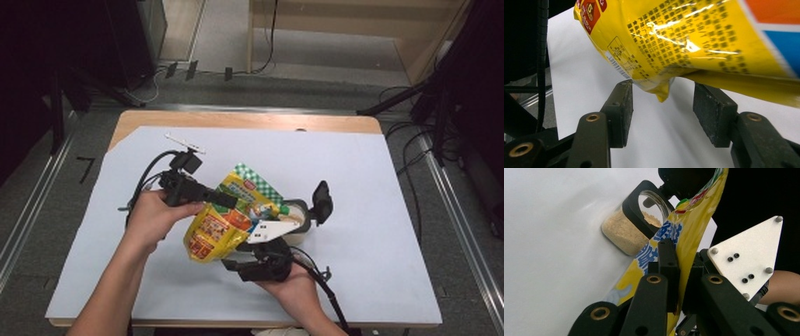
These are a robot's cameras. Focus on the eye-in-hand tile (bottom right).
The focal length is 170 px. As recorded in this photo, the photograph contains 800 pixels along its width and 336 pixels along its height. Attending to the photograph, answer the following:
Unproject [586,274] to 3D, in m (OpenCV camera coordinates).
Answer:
(-0.088, 0.030, 0.228)

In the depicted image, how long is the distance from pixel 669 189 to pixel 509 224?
0.21 meters

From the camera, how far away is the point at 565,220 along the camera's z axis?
0.23m

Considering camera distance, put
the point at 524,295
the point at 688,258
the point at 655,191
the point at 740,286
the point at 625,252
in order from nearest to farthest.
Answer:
the point at 688,258 → the point at 740,286 → the point at 524,295 → the point at 655,191 → the point at 625,252

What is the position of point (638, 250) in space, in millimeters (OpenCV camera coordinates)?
(-21, -2, 261)

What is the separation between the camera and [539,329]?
0.18m

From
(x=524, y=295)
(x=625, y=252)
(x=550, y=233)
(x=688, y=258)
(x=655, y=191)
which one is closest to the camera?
(x=688, y=258)

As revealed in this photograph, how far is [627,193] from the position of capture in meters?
0.32

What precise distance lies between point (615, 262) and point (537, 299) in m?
0.11

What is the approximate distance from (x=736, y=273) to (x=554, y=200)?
0.24 metres

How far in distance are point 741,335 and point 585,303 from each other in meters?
0.21

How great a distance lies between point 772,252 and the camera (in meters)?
0.15

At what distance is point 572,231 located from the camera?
9.21 inches

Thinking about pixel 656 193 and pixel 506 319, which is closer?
pixel 506 319

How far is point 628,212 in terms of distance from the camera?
0.677 feet

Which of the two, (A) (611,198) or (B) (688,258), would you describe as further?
(A) (611,198)

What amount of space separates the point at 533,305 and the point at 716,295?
197 mm

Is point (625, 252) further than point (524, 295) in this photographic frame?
Yes

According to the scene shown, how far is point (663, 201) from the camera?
0.827ft

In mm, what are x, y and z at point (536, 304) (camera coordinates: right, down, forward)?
(-124, 56, 184)

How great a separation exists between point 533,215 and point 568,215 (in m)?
0.04

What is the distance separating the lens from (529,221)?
204mm

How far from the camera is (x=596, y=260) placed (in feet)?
0.80
